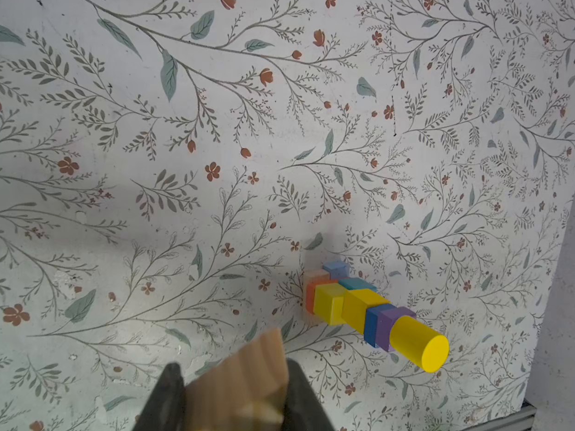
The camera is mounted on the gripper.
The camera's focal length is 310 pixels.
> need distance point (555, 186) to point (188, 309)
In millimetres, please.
about 670 millimetres
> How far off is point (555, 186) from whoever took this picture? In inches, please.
about 25 inches
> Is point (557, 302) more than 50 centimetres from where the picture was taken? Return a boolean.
true
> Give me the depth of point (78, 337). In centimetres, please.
about 26 centimetres
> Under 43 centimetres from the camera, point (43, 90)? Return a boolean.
true
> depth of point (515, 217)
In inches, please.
about 23 inches
